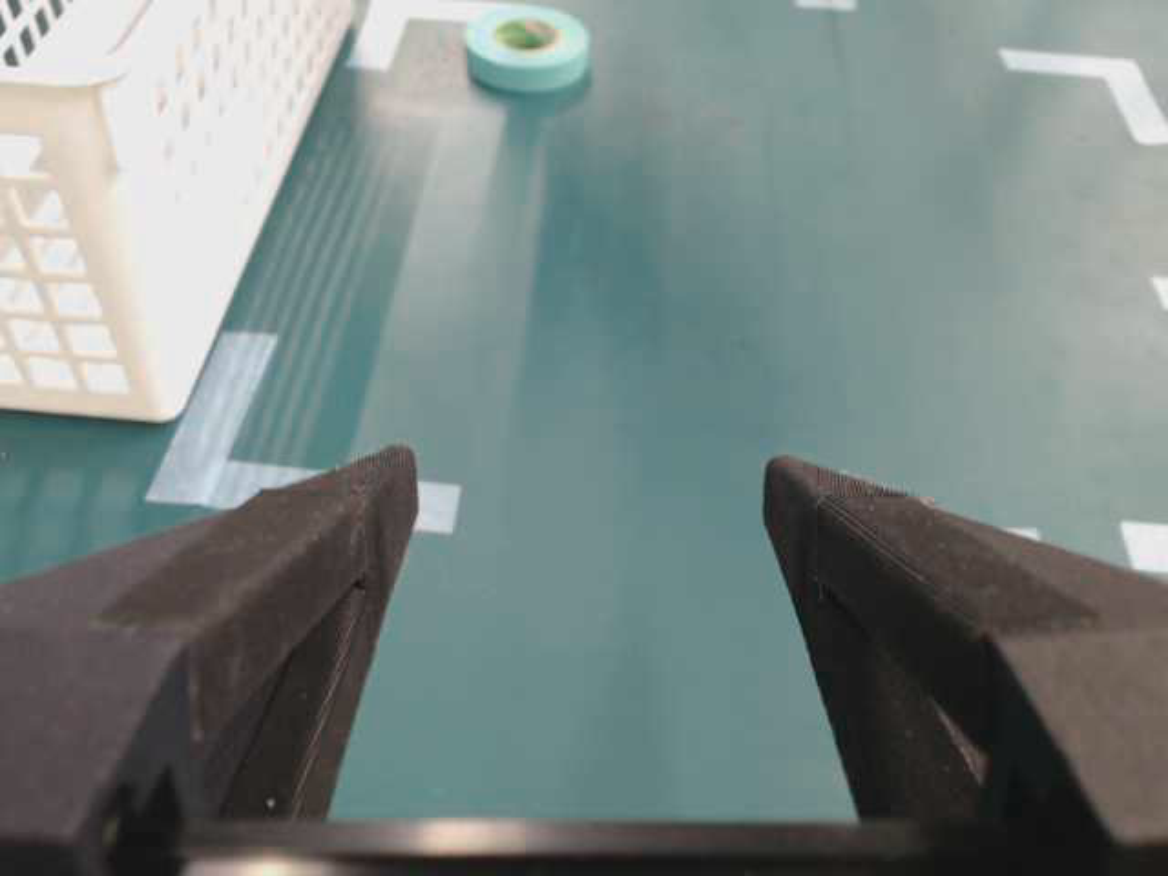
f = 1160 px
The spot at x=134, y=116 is 10.6 cm above the table.
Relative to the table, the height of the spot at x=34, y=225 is 7.9 cm.
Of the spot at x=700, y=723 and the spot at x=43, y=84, the spot at x=700, y=723 is lower.
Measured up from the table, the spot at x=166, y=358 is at 2.7 cm.
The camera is 25.8 cm above the table.
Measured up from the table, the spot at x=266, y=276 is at 0.0 cm.
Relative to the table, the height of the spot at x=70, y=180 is 9.4 cm.
